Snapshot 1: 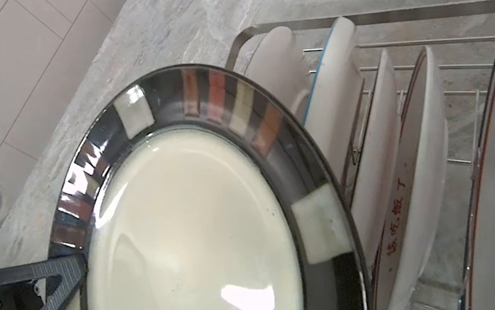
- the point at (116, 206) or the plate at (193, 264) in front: plate at (193, 264)
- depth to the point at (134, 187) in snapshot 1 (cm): 26.1
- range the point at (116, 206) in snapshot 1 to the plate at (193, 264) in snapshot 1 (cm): 7.4
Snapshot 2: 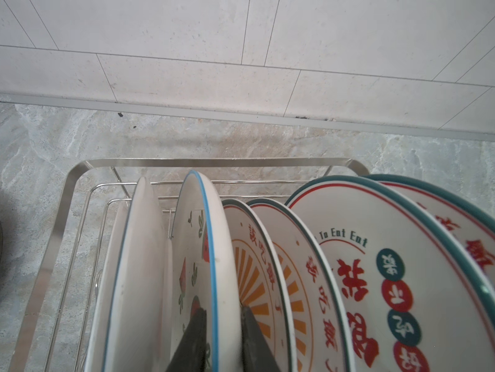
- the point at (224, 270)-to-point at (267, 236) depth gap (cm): 4.3
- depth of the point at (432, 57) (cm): 36.6
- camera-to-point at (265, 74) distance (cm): 37.1
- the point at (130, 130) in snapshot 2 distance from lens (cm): 34.6
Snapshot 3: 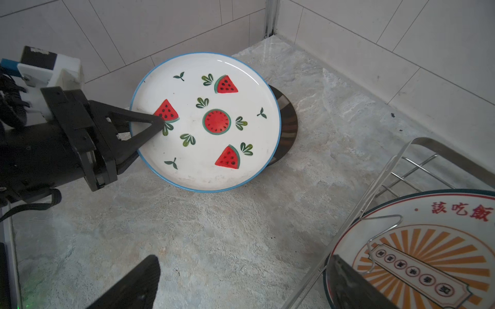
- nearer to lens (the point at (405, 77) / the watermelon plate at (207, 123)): watermelon plate at (207, 123)
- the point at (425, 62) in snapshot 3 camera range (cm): 33.6
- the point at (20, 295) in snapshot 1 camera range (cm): 29.3
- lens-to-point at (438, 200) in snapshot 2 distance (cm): 14.1
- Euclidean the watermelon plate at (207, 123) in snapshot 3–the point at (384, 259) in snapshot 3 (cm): 26.9
